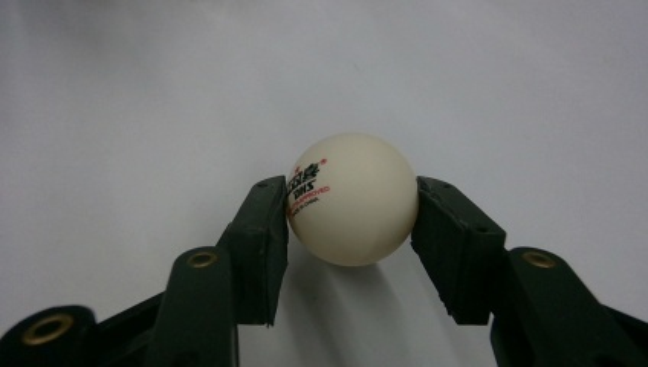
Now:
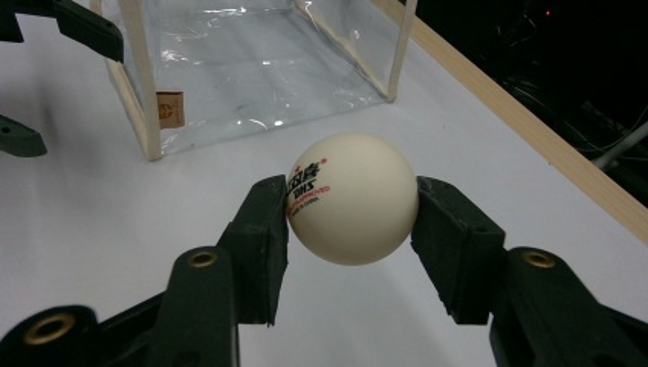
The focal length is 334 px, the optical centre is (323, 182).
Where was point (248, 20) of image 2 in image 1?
out of view
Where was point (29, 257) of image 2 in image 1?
[14, 108]
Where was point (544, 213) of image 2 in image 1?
out of view
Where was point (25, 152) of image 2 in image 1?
moved
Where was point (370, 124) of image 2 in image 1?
out of view
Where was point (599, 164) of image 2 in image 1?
out of view
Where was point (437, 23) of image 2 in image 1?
out of view
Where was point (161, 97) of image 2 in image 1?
out of view
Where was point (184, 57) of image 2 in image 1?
out of view
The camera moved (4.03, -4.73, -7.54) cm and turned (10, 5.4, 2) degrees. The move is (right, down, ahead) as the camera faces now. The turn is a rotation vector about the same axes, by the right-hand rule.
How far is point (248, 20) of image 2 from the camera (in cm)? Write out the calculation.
In image 1: out of view, so can't triangulate
Depth by eye: about 40.8 cm
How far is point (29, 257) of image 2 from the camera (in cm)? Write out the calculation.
In image 1: (14, 108)
Lens distortion: small
Without the rotation = (14, 108) rotated by (-10, -5.4, -2) degrees = (-44, 175)
Shift in y = 175 - 257 = -82 px
Pixels from centre = 175 - 182 = -7 px
Depth = (focal length * move down - pixels from centre * move ahead) / shift = (334 * (-4.73) - (-7) * (-7.54)) / (-82) = (-1579.82 - 52.78) / (-82) = -1632.6 / (-82) = 19.9 cm
